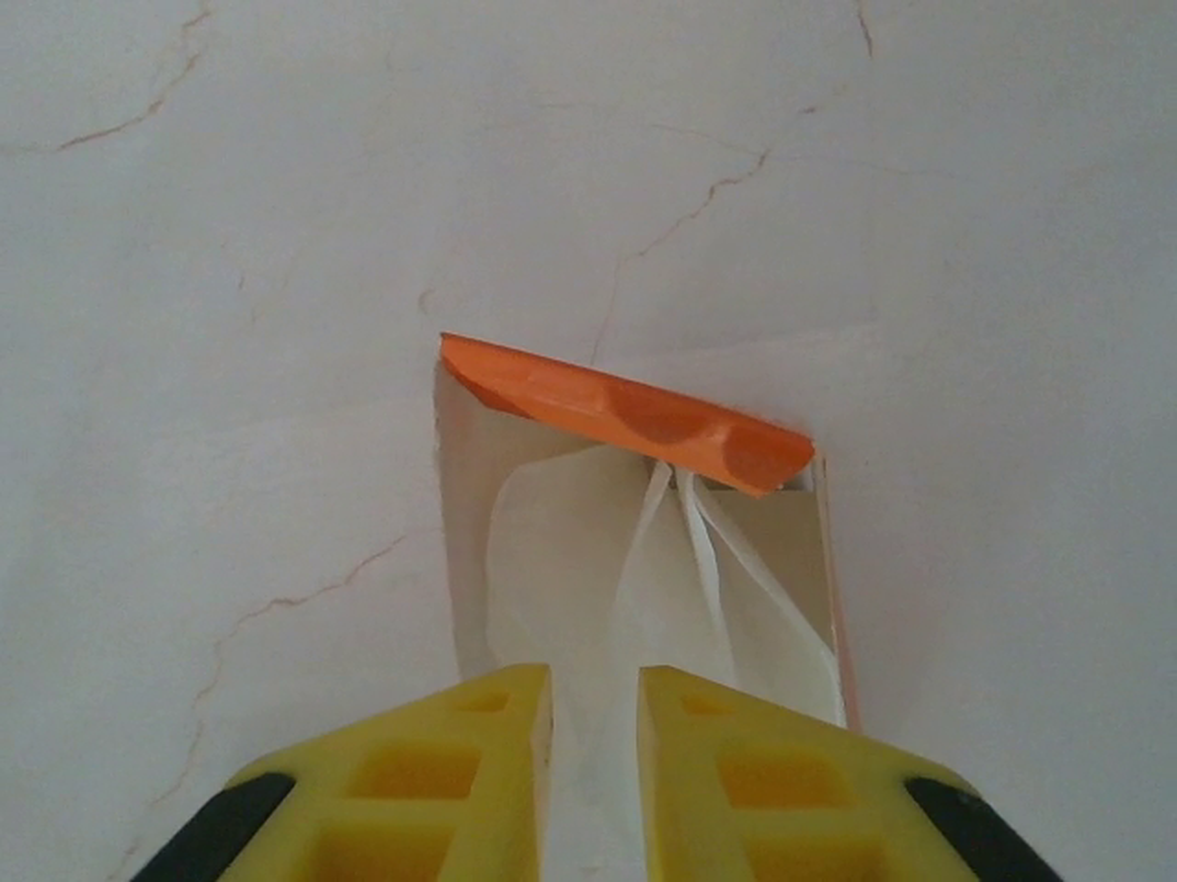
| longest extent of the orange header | 5.0 cm |
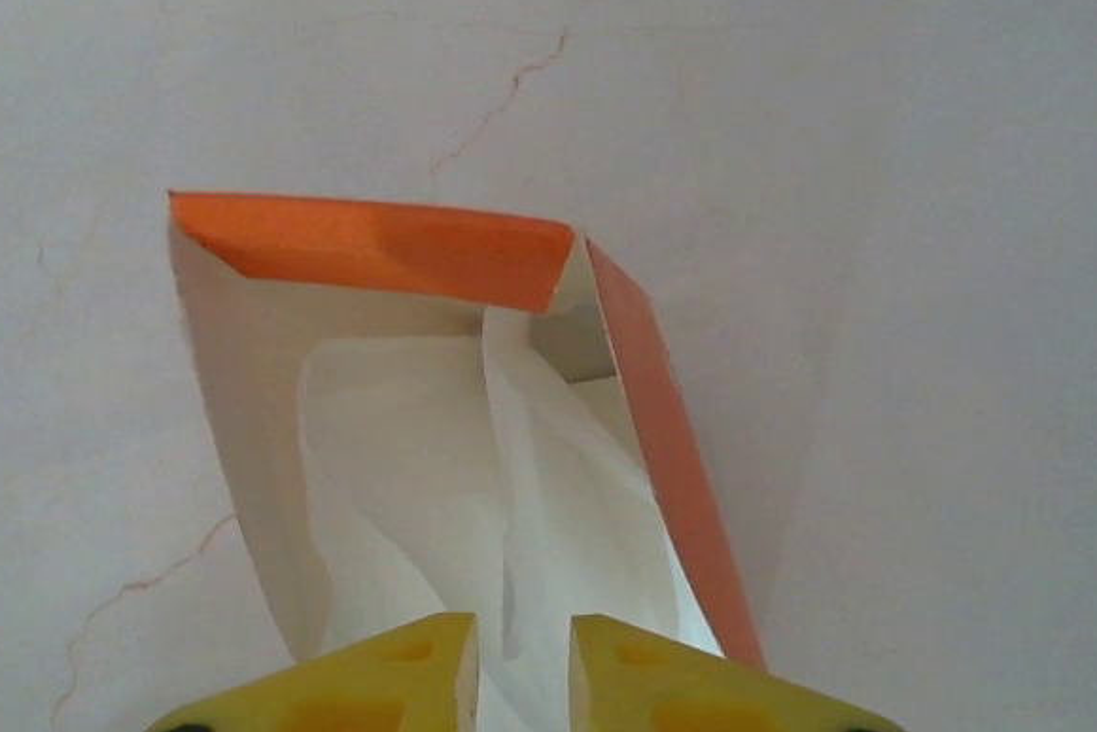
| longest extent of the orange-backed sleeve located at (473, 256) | 4.9 cm |
